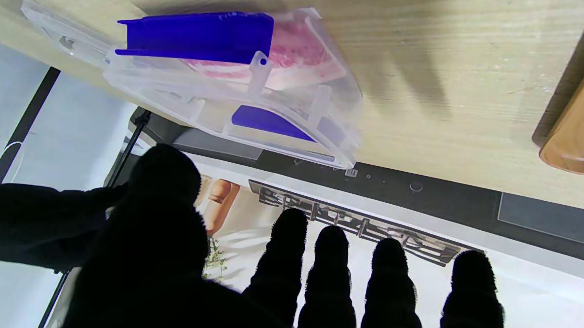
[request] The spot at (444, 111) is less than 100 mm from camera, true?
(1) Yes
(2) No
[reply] (2) No
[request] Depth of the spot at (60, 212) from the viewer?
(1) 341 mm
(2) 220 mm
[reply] (2) 220 mm
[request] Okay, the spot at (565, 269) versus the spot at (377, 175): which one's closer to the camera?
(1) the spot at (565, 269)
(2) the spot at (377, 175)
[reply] (1) the spot at (565, 269)
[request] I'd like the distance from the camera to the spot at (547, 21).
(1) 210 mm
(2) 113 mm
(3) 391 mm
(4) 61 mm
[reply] (2) 113 mm
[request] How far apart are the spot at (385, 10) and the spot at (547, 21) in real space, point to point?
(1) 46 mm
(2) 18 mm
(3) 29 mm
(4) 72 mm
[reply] (4) 72 mm
